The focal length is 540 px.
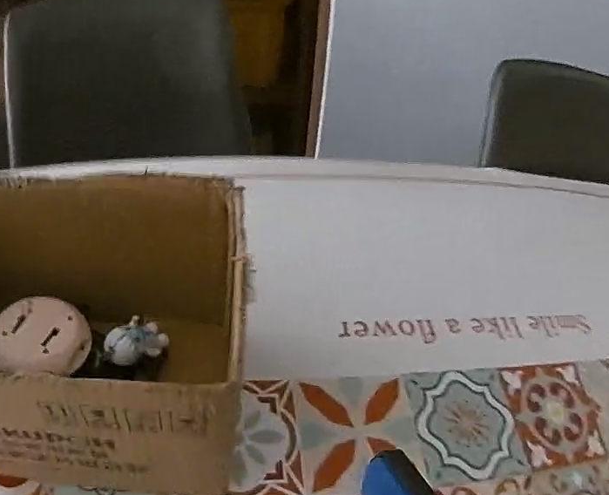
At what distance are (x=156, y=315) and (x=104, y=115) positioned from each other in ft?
1.742

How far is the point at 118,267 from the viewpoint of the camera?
363 millimetres

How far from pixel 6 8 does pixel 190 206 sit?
976mm

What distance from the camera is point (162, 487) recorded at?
306mm

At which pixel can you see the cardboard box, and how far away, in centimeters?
(63, 340), 31.9 centimeters

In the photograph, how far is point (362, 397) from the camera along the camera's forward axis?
0.401 metres

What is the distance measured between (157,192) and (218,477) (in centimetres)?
17.7

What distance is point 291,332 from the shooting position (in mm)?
437

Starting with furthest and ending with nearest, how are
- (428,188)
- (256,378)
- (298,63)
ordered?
(298,63) → (428,188) → (256,378)

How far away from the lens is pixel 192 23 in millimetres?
803

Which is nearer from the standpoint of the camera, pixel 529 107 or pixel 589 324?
pixel 589 324

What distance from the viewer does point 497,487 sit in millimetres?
358

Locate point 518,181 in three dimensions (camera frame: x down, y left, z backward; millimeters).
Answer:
(-90, -286, -668)

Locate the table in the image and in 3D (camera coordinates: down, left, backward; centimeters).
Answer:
(463,253), at (0.3, -16.7, -54.4)

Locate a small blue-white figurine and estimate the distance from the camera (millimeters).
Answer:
(133, 340), 346 millimeters

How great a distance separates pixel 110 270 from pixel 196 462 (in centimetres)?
15.8

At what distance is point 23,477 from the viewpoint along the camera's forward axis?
0.983 feet

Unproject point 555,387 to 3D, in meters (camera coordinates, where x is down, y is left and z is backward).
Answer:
(0.114, -0.231, -0.435)

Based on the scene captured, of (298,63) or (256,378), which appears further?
(298,63)

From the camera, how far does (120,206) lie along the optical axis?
0.326m
